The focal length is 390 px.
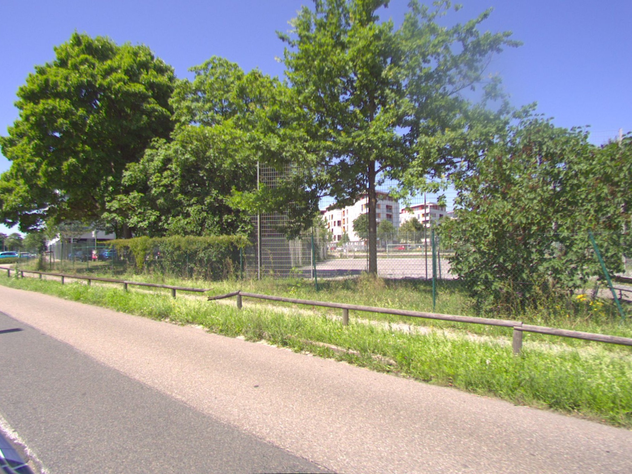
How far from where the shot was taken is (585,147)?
8097 millimetres

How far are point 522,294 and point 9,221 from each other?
30.0 metres

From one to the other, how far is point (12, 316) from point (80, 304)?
2.21m

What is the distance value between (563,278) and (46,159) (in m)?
25.0

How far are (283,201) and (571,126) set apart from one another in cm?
853

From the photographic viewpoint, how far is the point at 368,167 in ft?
45.6

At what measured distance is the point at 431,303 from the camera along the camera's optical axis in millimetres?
9742

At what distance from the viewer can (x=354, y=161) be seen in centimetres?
1657

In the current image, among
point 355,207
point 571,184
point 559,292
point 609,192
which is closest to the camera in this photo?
point 559,292

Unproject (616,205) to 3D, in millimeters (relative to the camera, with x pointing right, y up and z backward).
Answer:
(5444, 550, -7367)

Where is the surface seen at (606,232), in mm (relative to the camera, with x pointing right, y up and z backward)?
(5424, 88, -7598)

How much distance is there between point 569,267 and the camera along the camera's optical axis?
7038mm

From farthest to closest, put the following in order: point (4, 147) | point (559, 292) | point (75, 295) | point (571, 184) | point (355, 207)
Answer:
1. point (4, 147)
2. point (355, 207)
3. point (75, 295)
4. point (571, 184)
5. point (559, 292)

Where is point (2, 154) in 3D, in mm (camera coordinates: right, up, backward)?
(-21229, 5426, -25812)

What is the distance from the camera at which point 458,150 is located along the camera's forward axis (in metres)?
13.1

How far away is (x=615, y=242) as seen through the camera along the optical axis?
6810mm

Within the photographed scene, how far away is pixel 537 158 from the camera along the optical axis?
312 inches

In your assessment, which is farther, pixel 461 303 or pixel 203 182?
pixel 203 182

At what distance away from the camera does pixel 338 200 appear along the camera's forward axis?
1768 centimetres

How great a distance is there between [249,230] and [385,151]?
25.7 ft

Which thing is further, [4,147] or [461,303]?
[4,147]

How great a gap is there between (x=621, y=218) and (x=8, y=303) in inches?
556

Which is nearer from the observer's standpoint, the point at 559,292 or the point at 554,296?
the point at 559,292
